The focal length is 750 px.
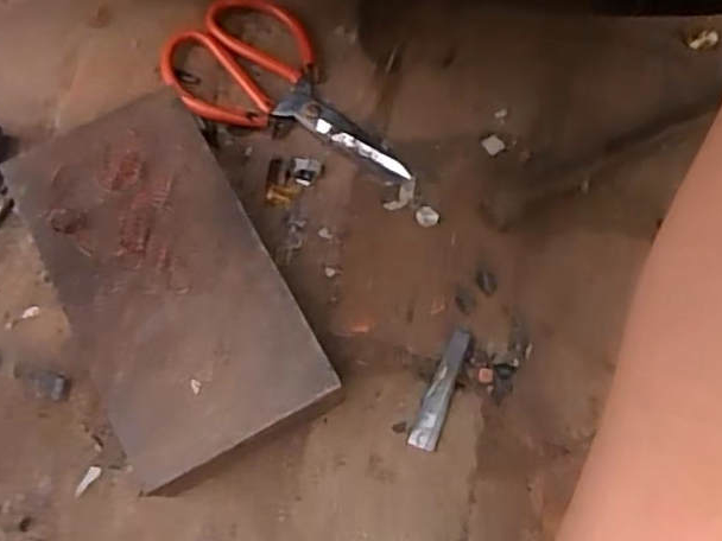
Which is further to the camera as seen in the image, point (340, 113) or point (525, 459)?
point (340, 113)

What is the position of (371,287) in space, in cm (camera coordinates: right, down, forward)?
(0.7, 1.1, 49.2)

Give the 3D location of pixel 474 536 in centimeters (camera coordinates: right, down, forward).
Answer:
(6.7, 15.7, 43.9)

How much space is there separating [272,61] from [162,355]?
0.244m

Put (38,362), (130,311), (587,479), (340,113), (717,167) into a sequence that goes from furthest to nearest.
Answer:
(340,113) → (38,362) → (130,311) → (587,479) → (717,167)

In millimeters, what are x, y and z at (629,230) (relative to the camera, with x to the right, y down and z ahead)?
(180, -27, 497)

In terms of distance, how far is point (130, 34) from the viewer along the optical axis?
0.573 meters

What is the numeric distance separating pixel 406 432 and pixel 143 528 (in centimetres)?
16.8

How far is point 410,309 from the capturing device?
48.5 cm

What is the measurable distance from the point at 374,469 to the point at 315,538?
0.053m

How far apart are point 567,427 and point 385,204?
0.189m

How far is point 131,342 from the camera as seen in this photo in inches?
16.69

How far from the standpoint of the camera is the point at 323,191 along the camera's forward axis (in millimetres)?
517

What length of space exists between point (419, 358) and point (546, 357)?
8.1cm

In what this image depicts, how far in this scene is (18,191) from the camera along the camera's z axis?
458mm

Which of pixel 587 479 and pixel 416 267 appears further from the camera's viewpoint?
pixel 416 267

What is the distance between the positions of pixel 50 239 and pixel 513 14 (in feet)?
1.219

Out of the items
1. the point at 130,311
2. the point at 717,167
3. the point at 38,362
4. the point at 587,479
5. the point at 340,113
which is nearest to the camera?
the point at 717,167

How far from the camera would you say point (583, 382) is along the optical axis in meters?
0.463

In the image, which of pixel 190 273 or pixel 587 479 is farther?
pixel 190 273

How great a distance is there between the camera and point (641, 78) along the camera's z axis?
21.07 inches

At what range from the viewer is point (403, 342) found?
1.572ft

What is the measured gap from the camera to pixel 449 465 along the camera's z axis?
0.454m
